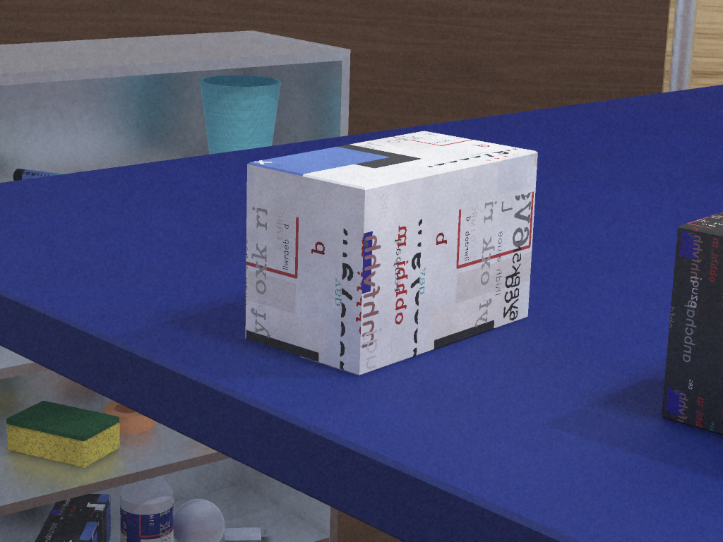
The camera is separated from the box at (387,248) by 63 cm.
The camera's distance to the spot at pixel (364,336) comes out to 63 cm.
From where the picture was taken, the spot at pixel (474,171) is about 67 cm away.
Taking depth into account, the spot at pixel (152,391) and the box at (387,248) are 12 cm apart.
The Euclidean distance from the spot at pixel (715,402) to the spot at pixel (364,336) measures 14 cm.
